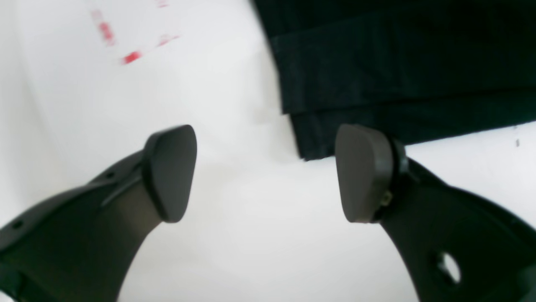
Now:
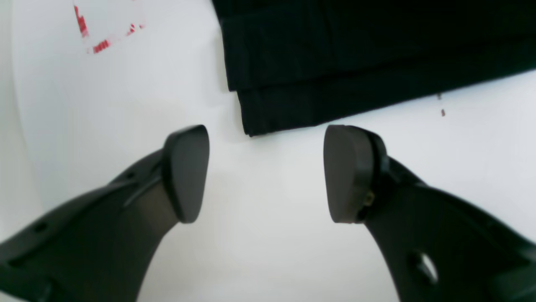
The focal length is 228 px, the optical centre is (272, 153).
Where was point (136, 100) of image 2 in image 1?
[174, 116]
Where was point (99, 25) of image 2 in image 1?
[128, 33]
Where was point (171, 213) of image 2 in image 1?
on the gripper
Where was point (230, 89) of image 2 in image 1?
[283, 111]
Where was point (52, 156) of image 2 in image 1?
[85, 169]
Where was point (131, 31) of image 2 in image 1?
[165, 42]
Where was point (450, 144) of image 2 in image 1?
[521, 176]
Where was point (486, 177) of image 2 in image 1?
out of view
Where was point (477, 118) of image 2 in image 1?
out of view
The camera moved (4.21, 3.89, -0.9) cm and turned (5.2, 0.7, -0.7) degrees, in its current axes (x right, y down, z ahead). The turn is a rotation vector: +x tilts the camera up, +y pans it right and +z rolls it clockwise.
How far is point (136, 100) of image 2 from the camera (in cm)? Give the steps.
In image 1: (174, 116)
Lens distortion: small
Without the rotation = (174, 116) rotated by (-5.2, -0.7, 0.7) degrees = (172, 136)
Parallax in x = 172 - 136 = 36 px
Pixels from centre = 172 - 272 = -100 px
Depth = (focal length · move right - pixels from centre · move ahead) / parallax = (228 · 4.21 - (-100) · (-0.9)) / 36 = (959.88 - 90) / 36 = 869.88 / 36 = 24.2 cm
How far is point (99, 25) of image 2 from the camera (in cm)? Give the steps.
In image 1: (128, 33)
Lens distortion: small
Without the rotation = (128, 33) rotated by (-5.2, -0.7, 0.7) degrees = (132, 56)
Parallax in x = 132 - 99 = 33 px
Pixels from centre = 132 - 272 = -140 px
Depth = (focal length · move right - pixels from centre · move ahead) / parallax = (228 · 4.21 - (-140) · (-0.9)) / 33 = (959.88 - 126) / 33 = 833.88 / 33 = 25.3 cm
